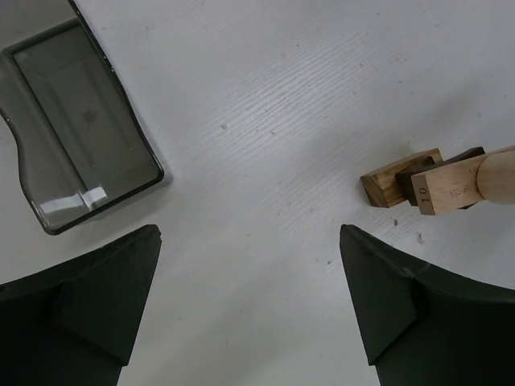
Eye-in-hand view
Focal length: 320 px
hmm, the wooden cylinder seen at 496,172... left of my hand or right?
Right.
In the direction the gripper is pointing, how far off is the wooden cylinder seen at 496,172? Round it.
3 centimetres.
